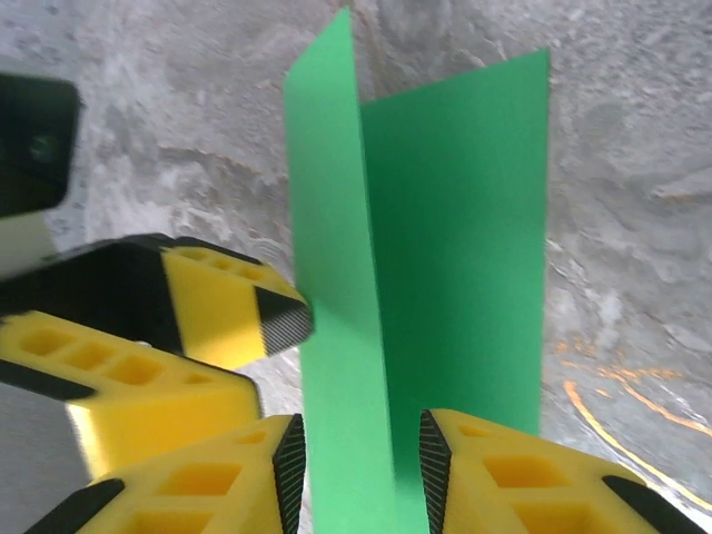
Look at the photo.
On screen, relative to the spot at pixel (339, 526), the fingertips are higher.
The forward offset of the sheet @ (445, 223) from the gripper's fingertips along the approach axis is 8.2 cm.
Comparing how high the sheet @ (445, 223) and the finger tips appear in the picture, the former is higher.
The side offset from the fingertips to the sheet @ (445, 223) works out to 3.2 cm to the right.
